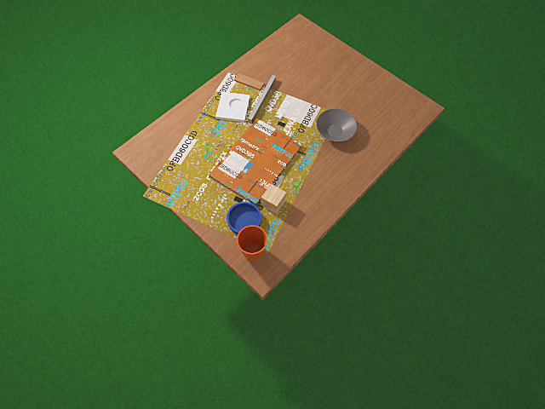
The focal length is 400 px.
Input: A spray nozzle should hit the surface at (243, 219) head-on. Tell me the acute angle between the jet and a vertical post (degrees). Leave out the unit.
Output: 0
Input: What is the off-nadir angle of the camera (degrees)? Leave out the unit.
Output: 26
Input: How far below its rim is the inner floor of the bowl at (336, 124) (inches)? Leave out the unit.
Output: 1.1
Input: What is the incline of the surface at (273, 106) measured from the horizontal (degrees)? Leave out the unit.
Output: 0
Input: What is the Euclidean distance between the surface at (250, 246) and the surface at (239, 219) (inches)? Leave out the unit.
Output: 3.2
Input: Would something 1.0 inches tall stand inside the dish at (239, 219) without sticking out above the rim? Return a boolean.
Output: false
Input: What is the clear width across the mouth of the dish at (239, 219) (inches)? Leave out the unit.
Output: 3.1
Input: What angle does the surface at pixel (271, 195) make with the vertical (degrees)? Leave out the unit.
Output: 90
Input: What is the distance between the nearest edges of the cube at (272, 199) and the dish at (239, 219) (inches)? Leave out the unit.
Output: 0.7
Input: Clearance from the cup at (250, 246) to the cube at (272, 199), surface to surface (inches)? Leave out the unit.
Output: 3.4
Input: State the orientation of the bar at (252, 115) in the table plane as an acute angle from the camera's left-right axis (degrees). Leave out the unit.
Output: 67
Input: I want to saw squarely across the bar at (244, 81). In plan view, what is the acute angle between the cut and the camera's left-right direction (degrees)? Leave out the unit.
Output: 66
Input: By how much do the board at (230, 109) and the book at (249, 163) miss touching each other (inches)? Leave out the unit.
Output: 1.1
